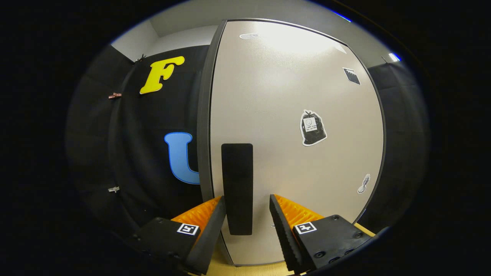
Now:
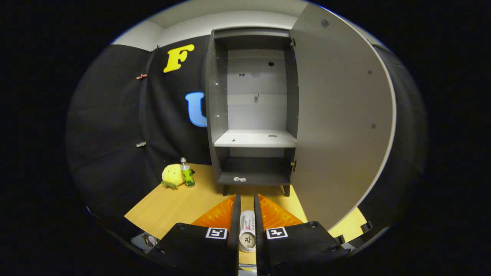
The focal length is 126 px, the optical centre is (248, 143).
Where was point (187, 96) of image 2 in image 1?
[167, 137]
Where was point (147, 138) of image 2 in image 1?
[120, 183]
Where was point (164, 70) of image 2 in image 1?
[140, 91]
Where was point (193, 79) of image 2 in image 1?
[177, 109]
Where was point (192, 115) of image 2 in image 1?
[174, 164]
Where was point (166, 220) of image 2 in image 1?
out of view
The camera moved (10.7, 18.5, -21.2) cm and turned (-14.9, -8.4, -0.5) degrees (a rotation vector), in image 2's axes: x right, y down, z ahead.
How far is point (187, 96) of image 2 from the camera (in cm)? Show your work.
Same point in image 1: (167, 137)
Lens distortion: too large to triangulate
Estimated depth ≈ 76.7 cm
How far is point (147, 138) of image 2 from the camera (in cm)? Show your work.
Same point in image 1: (120, 183)
Lens distortion: too large to triangulate
Estimated depth ≈ 78.0 cm
